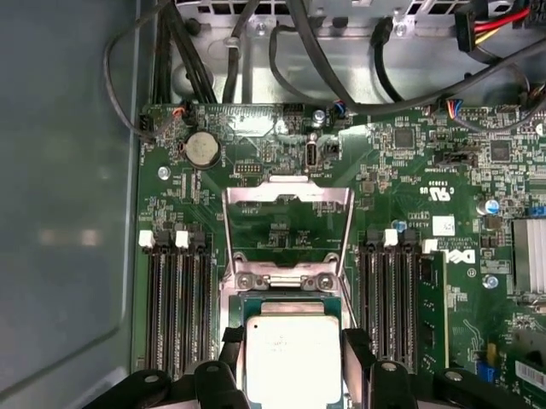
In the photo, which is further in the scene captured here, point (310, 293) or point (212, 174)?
point (212, 174)

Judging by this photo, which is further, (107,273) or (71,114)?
(107,273)

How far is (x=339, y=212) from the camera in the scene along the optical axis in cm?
20.3

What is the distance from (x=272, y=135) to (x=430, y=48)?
12.4 cm

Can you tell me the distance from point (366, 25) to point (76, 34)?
0.569 feet

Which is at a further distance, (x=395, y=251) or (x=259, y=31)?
(x=259, y=31)

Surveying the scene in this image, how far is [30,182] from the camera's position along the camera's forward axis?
12.1 centimetres

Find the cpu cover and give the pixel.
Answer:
(288, 188)

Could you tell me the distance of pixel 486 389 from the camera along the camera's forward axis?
95 mm

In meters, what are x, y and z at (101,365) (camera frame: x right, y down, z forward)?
(-0.087, 0.079, 0.169)

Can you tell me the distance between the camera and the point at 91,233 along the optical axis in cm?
16.1

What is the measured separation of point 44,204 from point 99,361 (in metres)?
0.088

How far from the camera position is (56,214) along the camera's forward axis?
0.445 ft

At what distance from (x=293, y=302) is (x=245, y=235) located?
0.199ft

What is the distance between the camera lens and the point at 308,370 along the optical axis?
145 mm

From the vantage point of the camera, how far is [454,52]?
22.3 cm

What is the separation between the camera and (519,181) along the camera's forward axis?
7.92 inches

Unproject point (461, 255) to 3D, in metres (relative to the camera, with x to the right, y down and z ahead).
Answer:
(0.112, 0.027, 0.198)
